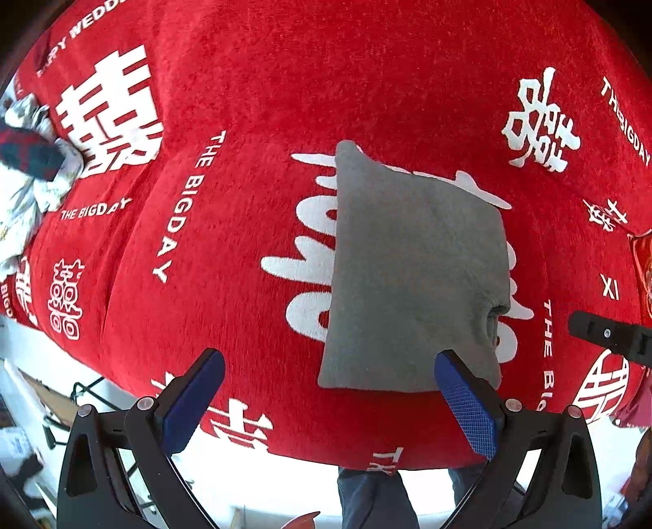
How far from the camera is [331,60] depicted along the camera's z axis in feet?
0.82

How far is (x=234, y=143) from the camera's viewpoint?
15.75 inches

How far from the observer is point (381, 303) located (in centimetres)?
25.0

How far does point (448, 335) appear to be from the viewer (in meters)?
0.24

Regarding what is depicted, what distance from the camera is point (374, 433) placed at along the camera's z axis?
27.4 centimetres

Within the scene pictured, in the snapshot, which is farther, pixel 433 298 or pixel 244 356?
pixel 244 356

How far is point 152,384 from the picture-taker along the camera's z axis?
29.6cm

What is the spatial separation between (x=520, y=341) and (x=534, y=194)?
0.31 meters

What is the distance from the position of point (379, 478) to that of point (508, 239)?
44.5cm

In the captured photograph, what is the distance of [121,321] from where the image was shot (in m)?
0.32

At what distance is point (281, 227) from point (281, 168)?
0.366ft

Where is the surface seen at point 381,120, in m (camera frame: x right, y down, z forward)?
(0.084, -0.246, 0.335)

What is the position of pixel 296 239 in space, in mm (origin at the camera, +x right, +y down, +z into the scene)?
(-41, -49, 328)

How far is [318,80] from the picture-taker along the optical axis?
28.2 centimetres

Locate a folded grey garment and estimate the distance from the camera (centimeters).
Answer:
(416, 281), 25.6 centimeters

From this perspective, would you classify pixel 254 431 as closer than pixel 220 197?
Yes

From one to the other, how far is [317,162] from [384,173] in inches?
4.66

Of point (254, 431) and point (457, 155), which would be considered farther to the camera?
point (457, 155)
